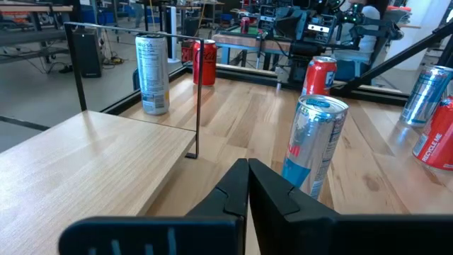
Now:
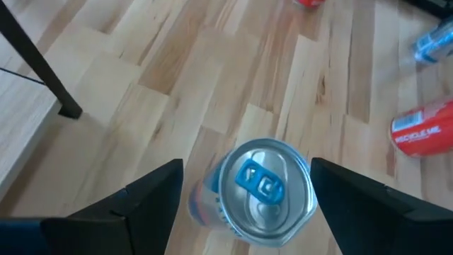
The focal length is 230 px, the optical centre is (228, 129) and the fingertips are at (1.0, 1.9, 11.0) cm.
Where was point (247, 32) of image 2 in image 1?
[284, 121]
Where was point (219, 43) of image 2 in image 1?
[269, 126]
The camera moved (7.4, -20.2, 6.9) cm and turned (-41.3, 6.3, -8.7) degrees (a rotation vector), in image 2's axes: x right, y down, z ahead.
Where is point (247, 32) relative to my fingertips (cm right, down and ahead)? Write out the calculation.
Match in image 1: (284, 121)
Lens distortion: small
Without the rotation = (284, 121) rotated by (41.3, -6.3, 8.7) degrees = (288, -72)
Parallax in y = -72 - 32 = -104 px
Pixels from centre = -72 - 129 = -201 px
Depth = (focal length · move down - pixels from centre · move ahead) / parallax = (230 · (-20.2) - (-201) · 6.9) / (-104) = (-4646 - (-1386.9)) / (-104) = -3259.1 / (-104) = 31.3 cm
Right of the camera = (x - centre x) · depth / focal length = (247 - 228) · 31.3 / 230 = 2.6 cm
Down from the camera = (y - centre y) · depth / focal length = (32 - 129) · 31.3 / 230 = -13.2 cm
From the fingertips = (right, down, depth) - fingertips = (2.6, -13.2, 31.3) - (1.0, 1.9, 11.0) = (1.6, -15.1, 20.3) cm
Between the fingers? no
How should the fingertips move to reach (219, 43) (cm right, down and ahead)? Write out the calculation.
Match in image 1: (269, 126)
Lens distortion: small
Without the rotation = (269, 126) rotated by (41.3, -6.3, 8.7) degrees = (267, -68)
Parallax in y = -68 - 43 = -111 px
Pixels from centre = -68 - 129 = -197 px
Depth = (focal length · move down - pixels from centre · move ahead) / parallax = (230 · (-20.2) - (-197) · 6.9) / (-111) = (-4646 - (-1359.3)) / (-111) = -3286.7 / (-111) = 29.6 cm
Right of the camera = (x - centre x) · depth / focal length = (219 - 228) · 29.6 / 230 = -1.2 cm
Down from the camera = (y - centre y) · depth / focal length = (43 - 129) · 29.6 / 230 = -11.1 cm
From the fingertips = (right, down, depth) - fingertips = (-1.2, -11.1, 29.6) - (1.0, 1.9, 11.0) = (-2.2, -13.0, 18.6) cm
Between the fingers? no
